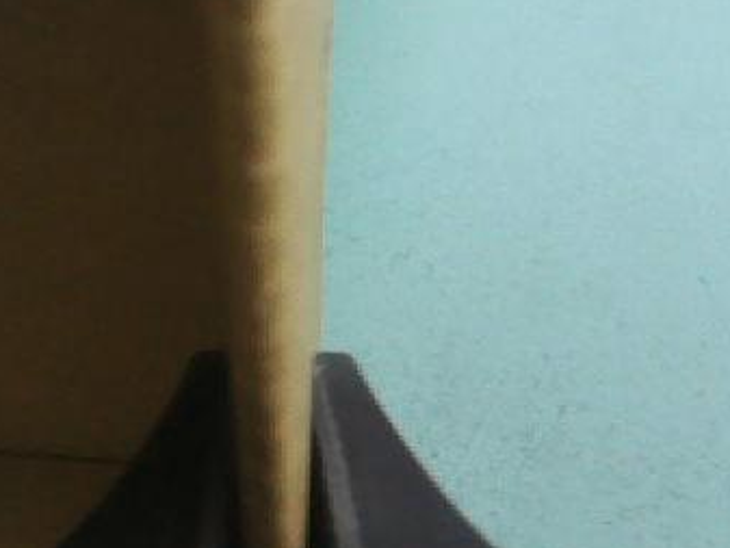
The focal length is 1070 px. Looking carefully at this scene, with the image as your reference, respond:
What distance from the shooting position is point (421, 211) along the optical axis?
357mm

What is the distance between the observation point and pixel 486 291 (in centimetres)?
34.0

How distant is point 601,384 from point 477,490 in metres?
0.054

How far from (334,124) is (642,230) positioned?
109 mm

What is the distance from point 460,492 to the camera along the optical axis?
295 millimetres

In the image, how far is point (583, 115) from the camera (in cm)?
39.9

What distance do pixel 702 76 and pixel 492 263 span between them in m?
0.138

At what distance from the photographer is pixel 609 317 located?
13.39 inches

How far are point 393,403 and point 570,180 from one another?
0.377 ft

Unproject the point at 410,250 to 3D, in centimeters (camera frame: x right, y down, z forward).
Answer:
(1.4, -0.8, 34.6)

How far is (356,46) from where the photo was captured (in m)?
0.407

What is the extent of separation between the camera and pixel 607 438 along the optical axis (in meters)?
0.313

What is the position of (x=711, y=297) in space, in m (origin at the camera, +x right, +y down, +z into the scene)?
(0.107, 0.006, 0.351)

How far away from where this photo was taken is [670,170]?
0.386 meters

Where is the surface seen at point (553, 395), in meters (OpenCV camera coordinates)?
(0.053, 0.034, 0.319)

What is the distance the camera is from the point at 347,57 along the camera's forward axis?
402 mm

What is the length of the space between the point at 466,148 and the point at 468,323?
0.077 metres

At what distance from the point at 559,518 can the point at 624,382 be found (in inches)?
2.00
